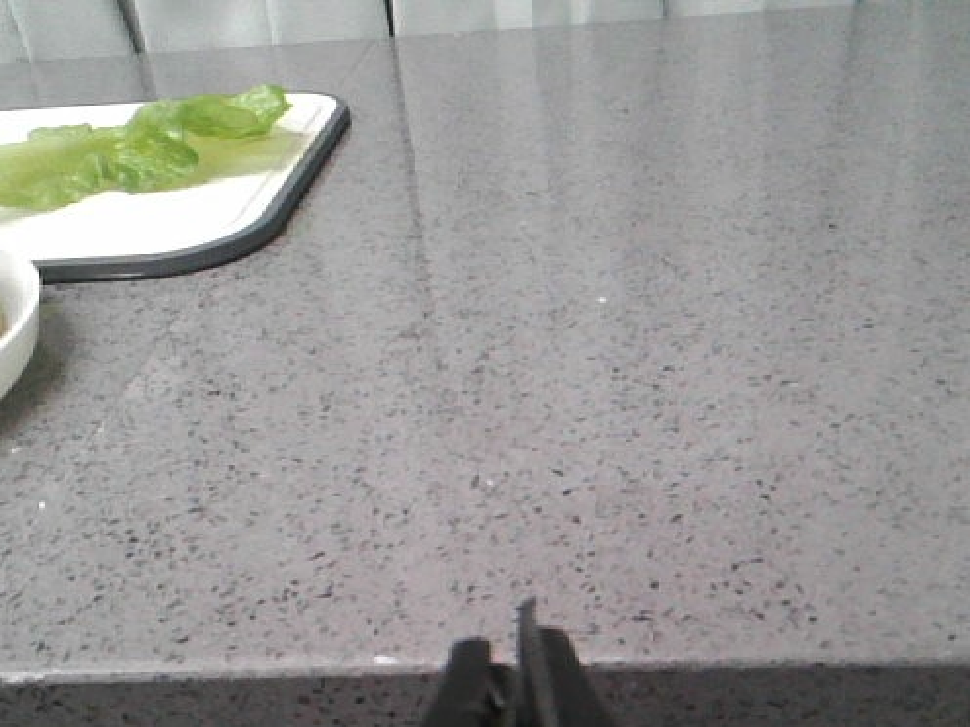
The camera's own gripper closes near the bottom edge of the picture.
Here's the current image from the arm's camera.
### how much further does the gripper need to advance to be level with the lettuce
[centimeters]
Around 34.8 cm to go.

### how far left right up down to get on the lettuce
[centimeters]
Shift 20.1 cm to the left and 3.6 cm up.

